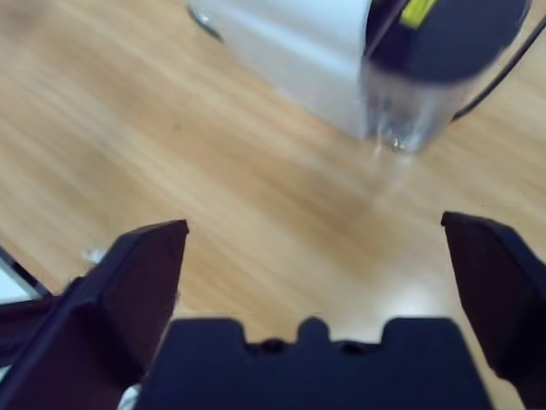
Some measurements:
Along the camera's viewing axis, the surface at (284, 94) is 0.400 m out.
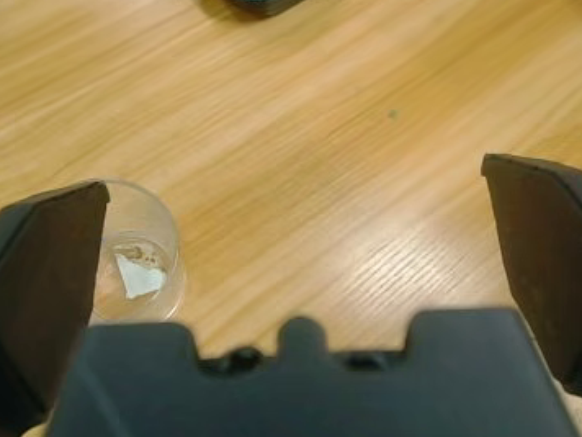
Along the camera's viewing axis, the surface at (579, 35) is 0.413 m out.
